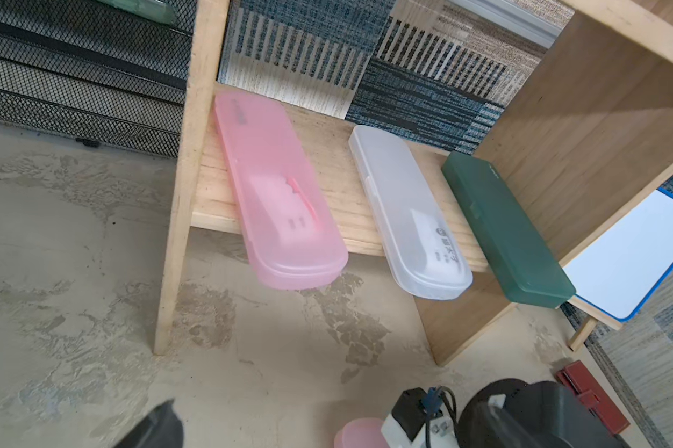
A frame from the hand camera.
Straight-line distance, the opaque dark green case at (535, 282) to the whiteboard at (621, 266): 40.3 cm.
Between the opaque dark green case at (535, 282) and the whiteboard at (621, 266), the one more in the foreground is the opaque dark green case.
The true length of the opaque dark green case at (535, 282), not its pixel size, is 19.7 cm.
